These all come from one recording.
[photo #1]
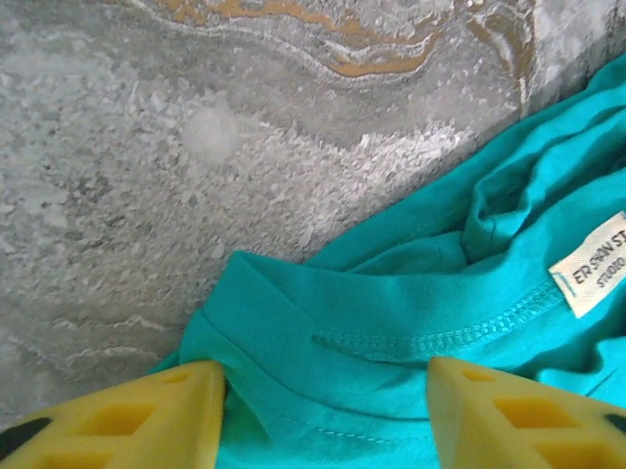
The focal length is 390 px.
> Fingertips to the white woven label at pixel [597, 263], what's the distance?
approx. 0.088 m
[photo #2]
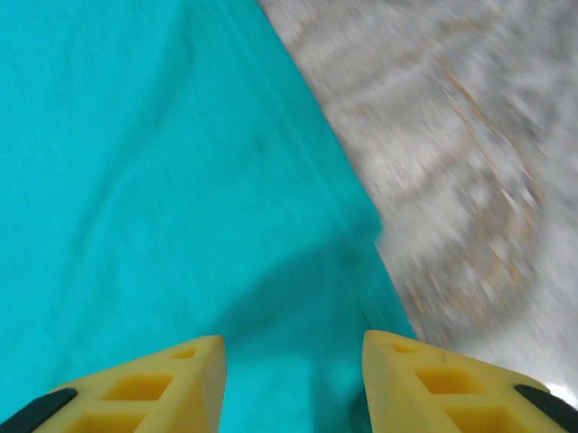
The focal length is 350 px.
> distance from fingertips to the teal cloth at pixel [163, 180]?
approx. 0.146 m
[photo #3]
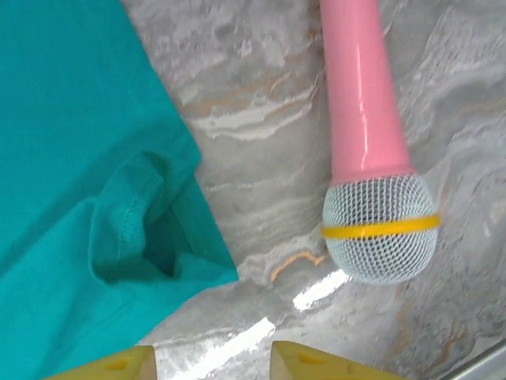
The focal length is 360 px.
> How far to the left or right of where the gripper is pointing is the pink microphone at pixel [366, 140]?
right by 0.068 m
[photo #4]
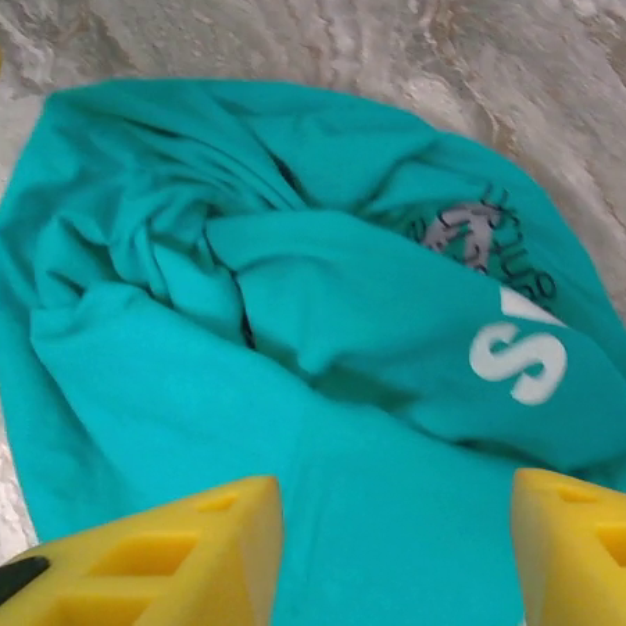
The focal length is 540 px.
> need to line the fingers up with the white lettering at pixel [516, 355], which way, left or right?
right
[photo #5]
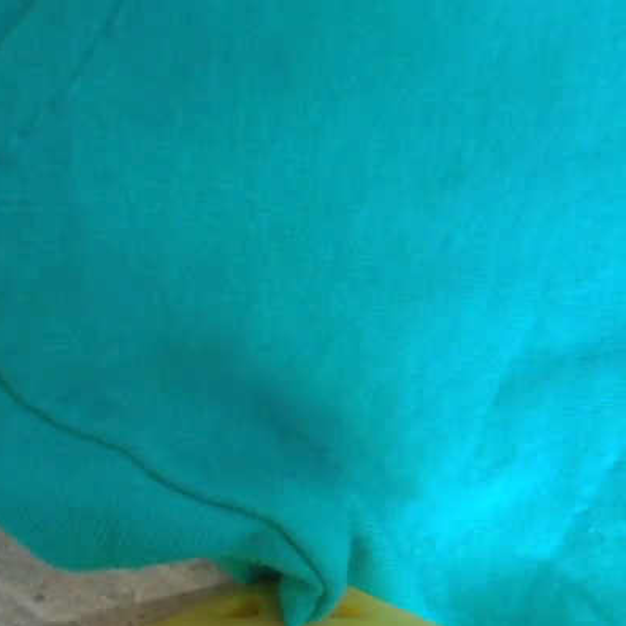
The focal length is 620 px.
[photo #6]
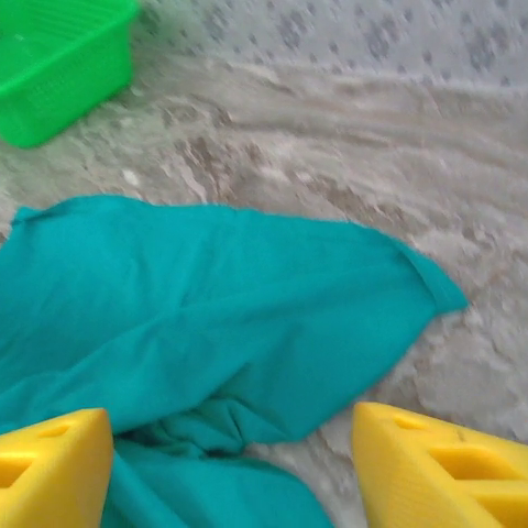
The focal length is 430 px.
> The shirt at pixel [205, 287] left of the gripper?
yes
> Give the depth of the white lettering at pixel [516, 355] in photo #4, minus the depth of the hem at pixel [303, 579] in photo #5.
0.116 m
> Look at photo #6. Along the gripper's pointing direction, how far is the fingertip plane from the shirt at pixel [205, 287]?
approx. 0.246 m
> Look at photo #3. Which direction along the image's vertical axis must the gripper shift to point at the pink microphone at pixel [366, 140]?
up
